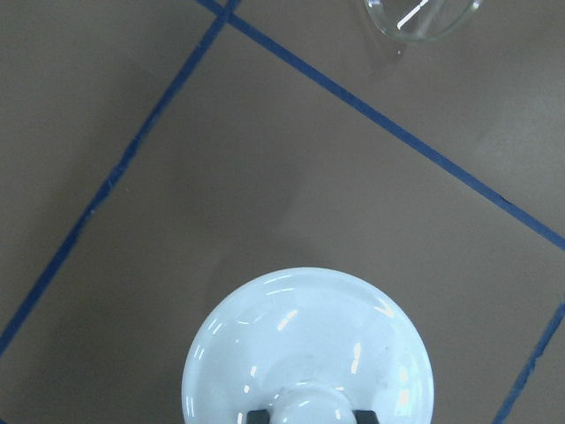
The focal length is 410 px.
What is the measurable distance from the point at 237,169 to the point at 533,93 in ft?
0.848

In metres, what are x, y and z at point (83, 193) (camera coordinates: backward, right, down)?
(-0.328, -0.159, -0.017)

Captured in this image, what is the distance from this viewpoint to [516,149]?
0.344 meters

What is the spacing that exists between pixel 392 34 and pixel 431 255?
0.186 m

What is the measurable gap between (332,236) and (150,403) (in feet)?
0.646

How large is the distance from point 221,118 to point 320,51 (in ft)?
0.326

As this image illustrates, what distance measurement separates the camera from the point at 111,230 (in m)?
0.328

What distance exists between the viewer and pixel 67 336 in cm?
32.4

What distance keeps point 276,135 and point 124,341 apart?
205 millimetres

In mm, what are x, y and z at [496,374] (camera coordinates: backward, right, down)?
(-340, 177, 132)

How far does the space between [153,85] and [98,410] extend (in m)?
0.263

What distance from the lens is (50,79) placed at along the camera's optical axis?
330mm

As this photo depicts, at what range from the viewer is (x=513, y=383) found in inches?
13.43

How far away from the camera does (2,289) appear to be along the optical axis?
323 mm

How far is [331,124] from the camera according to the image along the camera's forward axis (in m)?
0.337

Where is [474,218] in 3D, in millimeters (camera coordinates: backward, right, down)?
(-341, 159, 3)

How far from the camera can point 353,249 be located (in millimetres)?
336

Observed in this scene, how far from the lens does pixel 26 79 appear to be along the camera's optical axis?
1.082 feet
